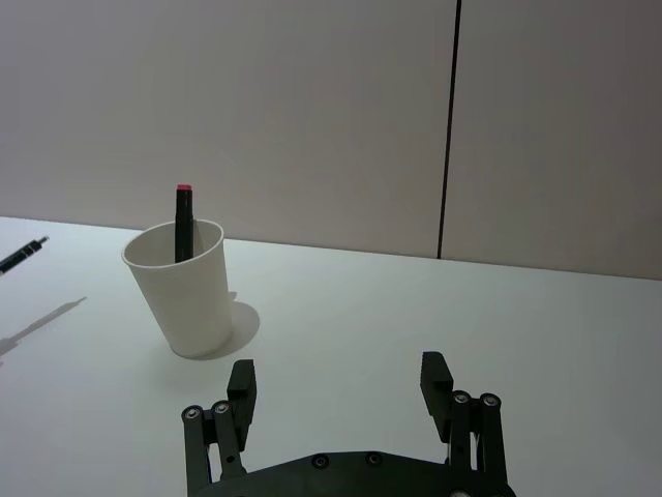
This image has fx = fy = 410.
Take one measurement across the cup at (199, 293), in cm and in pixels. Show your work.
True size: about 13.2 cm
Endpoints: (161, 224), (225, 341)
Size in the image = sqrt((225 - 161)^2 + (341 - 224)^2) = 133 px
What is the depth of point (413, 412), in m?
0.338
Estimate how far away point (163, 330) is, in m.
0.388
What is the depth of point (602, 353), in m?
0.384
